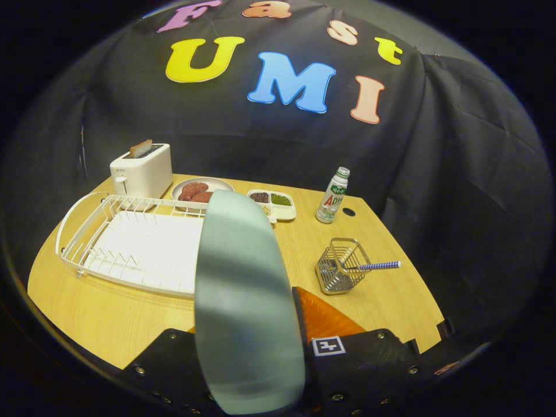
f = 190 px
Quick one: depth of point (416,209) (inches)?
30.8
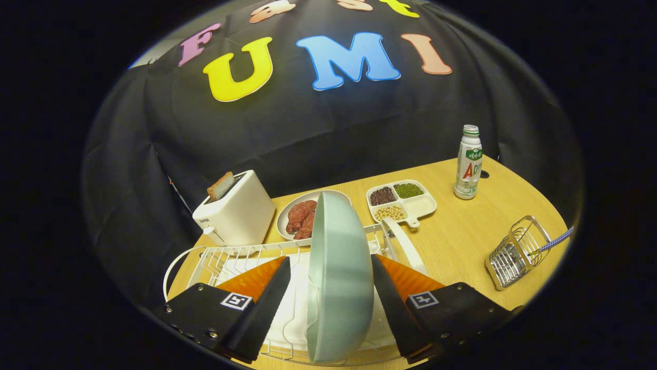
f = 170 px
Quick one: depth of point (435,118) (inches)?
22.2
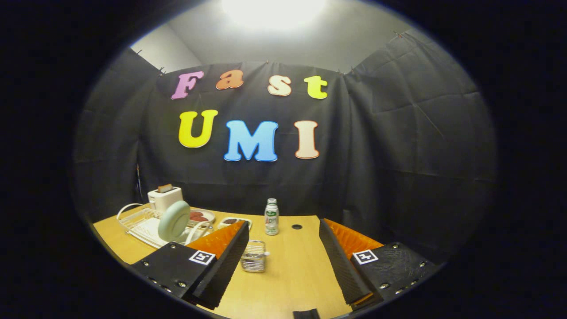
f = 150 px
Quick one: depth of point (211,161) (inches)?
34.4
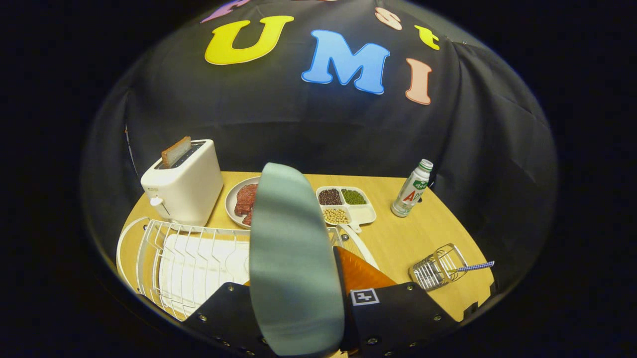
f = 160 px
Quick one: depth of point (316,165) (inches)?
26.9
